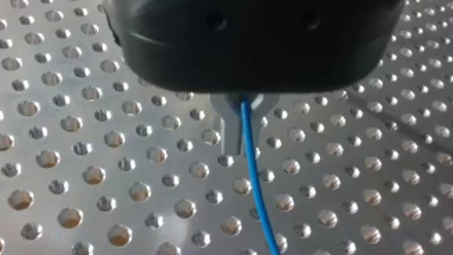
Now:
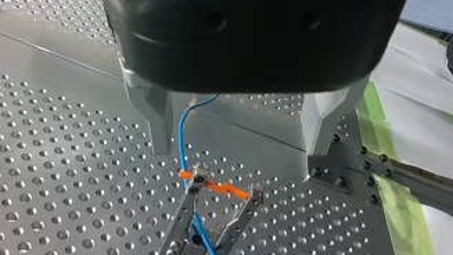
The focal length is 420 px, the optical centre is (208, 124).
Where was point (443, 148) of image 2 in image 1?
out of view
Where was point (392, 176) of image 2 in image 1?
out of view
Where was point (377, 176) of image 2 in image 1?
out of view
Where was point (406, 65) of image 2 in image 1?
out of view
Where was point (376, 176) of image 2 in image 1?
out of view
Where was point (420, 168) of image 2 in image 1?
out of view
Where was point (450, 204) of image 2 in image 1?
out of view
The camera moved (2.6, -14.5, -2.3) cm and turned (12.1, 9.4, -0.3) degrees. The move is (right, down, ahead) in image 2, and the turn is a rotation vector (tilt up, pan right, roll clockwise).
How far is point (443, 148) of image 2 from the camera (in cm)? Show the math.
Match in image 1: out of view, so can't triangulate
Depth ~ 63.3 cm
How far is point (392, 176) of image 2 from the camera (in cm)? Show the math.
Match in image 1: out of view, so can't triangulate
Depth ~ 53.2 cm
